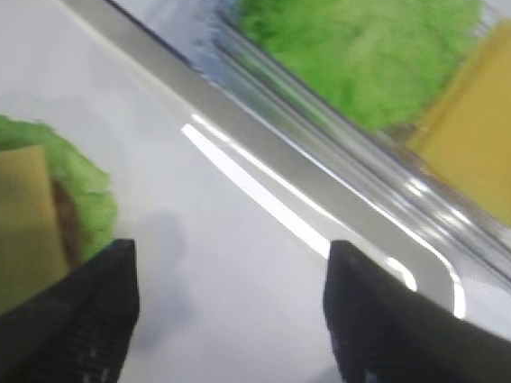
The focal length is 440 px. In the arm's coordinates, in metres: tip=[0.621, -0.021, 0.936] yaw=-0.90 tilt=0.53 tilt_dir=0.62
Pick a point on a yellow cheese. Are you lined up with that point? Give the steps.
Yellow cheese: at (3, 247)
Spot straight below the gripper: (225, 261)
Offset right in the picture ≈ -0.088 m
Offset up in the picture ≈ 0.006 m
Picture right, in the arm's axes = (cos(yaw), sin(yaw)) = (cos(-0.90), sin(-0.90)) = (0.622, -0.783)
Picture up, in the arm's axes = (-sin(yaw), cos(yaw)) = (0.783, 0.622)
Move = offset right × picture right + offset up × picture up = -0.088 × (0.622, -0.783) + 0.006 × (0.783, 0.622) = (-0.050, 0.073) m
New position = tip + move = (0.621, -0.021) + (-0.050, 0.073) = (0.571, 0.052) m
Length of the move = √((-0.050)² + 0.073²) = 0.088 m
Lined up (within 0.02 m)? 0.088 ≥ 0.02, so no
